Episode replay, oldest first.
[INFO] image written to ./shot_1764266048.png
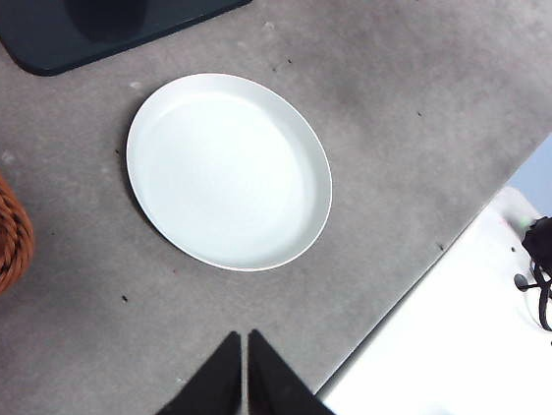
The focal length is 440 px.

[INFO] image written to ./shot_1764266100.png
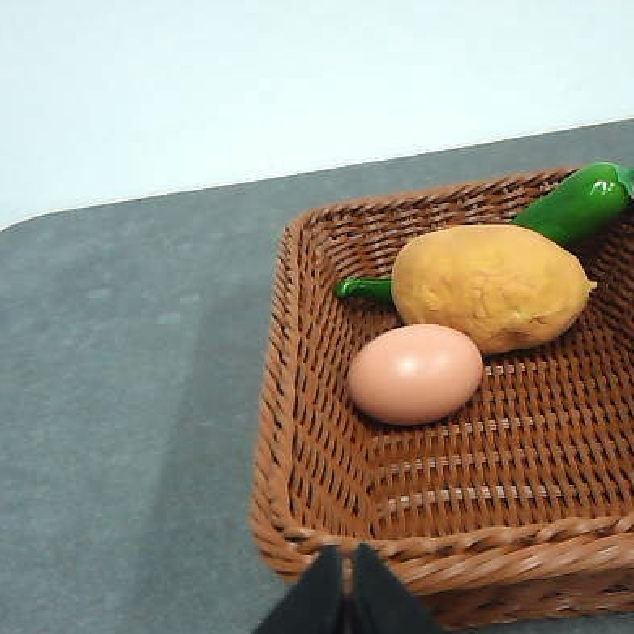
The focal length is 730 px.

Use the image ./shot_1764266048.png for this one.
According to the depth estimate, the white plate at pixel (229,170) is 39.9 cm from the camera.
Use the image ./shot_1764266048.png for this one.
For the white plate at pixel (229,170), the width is 18.9 cm.
